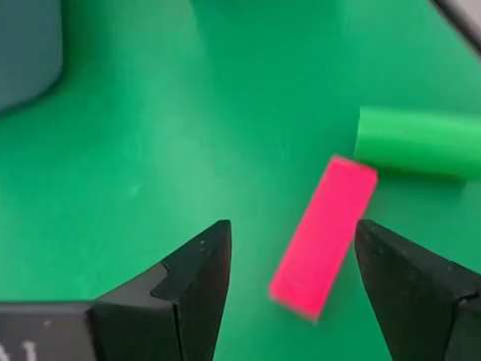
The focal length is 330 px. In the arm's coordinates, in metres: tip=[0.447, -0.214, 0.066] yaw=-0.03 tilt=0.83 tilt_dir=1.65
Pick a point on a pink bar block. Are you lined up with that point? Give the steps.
Pink bar block: pixel (324, 239)
Where the gripper would land if lowered vertically: (300, 267)
Gap right in the picture ~ 0.012 m
Gap up in the picture ~ 0.012 m
Picture right, in the arm's axes = (cos(yaw), sin(yaw)) = (cos(-0.03), sin(-0.03)) = (1.000, -0.030)
Picture up, in the arm's axes = (-sin(yaw), cos(yaw)) = (0.030, 1.000)
Move = gap right * picture right + gap up * picture up = 0.012 * (1.000, -0.030) + 0.012 * (0.030, 1.000) = (0.012, 0.012) m
New position = tip + move = (0.447, -0.214) + (0.012, 0.012) = (0.459, -0.202) m
Length of the move = sqrt(0.012**2 + 0.012**2) = 0.017 m
Lined up (within 0.02 m)? 0.017 < 0.02, so yes
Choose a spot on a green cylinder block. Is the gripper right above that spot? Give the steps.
Green cylinder block: pixel (425, 142)
Where the gripper would land if lowered vertically: (300, 267)
Gap right in the picture ~ 0.060 m
Gap up in the picture ~ 0.050 m
Picture right, in the arm's axes = (cos(yaw), sin(yaw)) = (cos(-0.03), sin(-0.03)) = (1.000, -0.030)
Picture up, in the arm's axes = (-sin(yaw), cos(yaw)) = (0.030, 1.000)
Move = gap right * picture right + gap up * picture up = 0.060 * (1.000, -0.030) + 0.050 * (0.030, 1.000) = (0.061, 0.048) m
New position = tip + move = (0.447, -0.214) + (0.061, 0.048) = (0.508, -0.166) m
Length of the move = sqrt(0.061**2 + 0.048**2) = 0.078 m
Lined up (within 0.02 m)? 0.078 >= 0.02, so no
